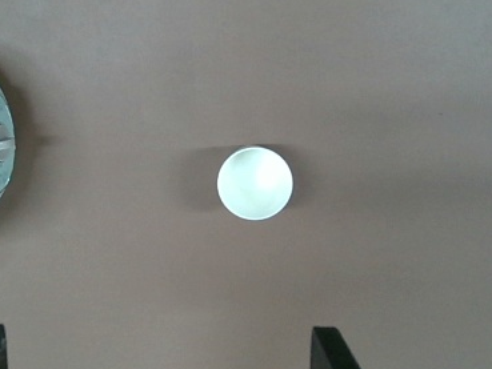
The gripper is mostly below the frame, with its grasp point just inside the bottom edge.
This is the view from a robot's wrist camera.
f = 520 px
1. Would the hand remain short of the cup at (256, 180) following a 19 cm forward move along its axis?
yes
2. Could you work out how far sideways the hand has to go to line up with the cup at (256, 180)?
right by 7.8 cm
